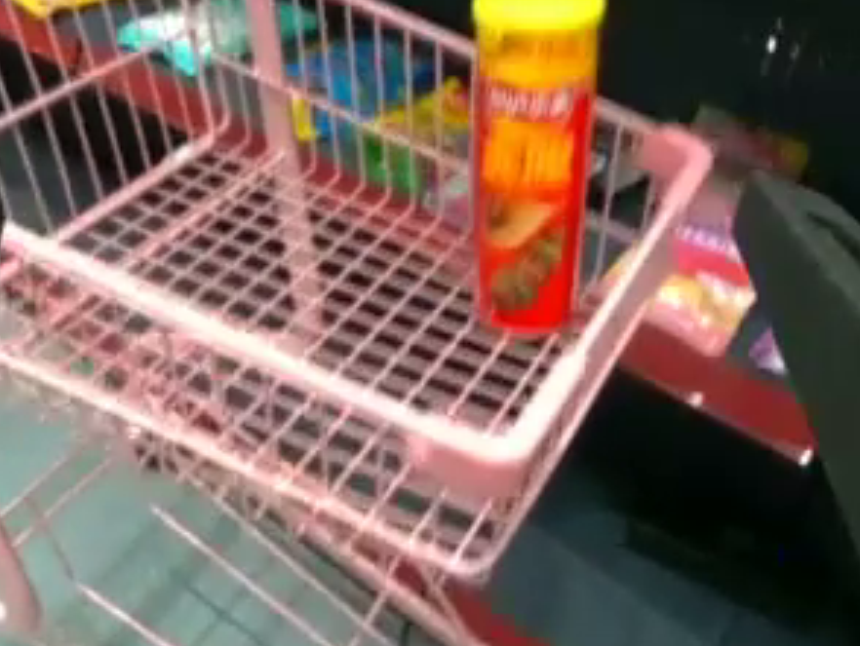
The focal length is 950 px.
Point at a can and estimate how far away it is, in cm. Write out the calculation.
Pixel: (530, 156)
Opposite edges: (475, 153), (589, 153)
Apparent size = 589 - 475 = 114 px
Physical size ~ 6.1 cm
Depth = focal length * physical size / apparent size = 950 * 6.1 / 114 = 50.8 cm
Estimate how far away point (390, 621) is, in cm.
103.0
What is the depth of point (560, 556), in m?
1.035
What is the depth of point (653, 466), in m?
1.104
